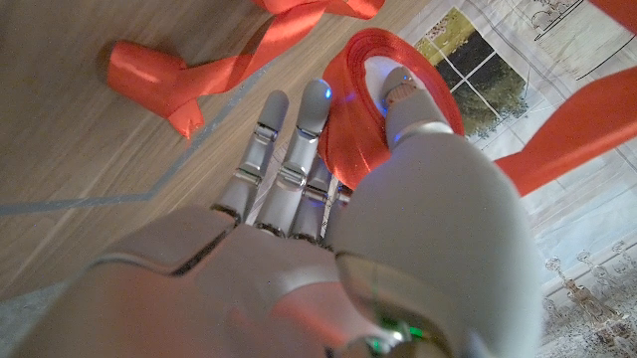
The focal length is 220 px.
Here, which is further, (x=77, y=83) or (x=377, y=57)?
(x=77, y=83)

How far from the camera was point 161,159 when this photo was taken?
1.026ft

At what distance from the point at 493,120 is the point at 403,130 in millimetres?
512

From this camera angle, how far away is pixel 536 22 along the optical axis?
0.44 metres

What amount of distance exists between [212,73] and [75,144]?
0.477 feet

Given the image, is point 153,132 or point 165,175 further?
point 165,175

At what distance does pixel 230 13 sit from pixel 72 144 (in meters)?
0.19

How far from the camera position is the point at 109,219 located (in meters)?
0.34

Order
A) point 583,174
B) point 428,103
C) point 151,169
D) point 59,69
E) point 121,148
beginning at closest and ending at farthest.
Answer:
point 428,103 → point 59,69 → point 121,148 → point 151,169 → point 583,174

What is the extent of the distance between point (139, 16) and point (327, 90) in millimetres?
172

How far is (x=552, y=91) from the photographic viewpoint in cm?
43.5

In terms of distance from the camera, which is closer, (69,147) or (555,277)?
(69,147)

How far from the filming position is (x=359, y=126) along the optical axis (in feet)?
0.34

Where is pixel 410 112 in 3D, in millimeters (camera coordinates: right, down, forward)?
(35, -27, 87)

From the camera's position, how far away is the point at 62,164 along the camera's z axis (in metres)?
0.22

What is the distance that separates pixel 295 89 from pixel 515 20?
18.38 inches

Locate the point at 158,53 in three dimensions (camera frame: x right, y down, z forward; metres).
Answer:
(-0.141, -0.106, 0.190)

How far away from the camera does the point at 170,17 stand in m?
0.18

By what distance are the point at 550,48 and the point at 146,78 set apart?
0.67 m

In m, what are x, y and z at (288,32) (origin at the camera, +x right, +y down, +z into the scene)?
(-0.039, -0.160, 0.248)

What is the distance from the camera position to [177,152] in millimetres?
323

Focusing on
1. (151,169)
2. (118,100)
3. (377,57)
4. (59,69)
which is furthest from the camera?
(151,169)

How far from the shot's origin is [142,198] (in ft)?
1.16
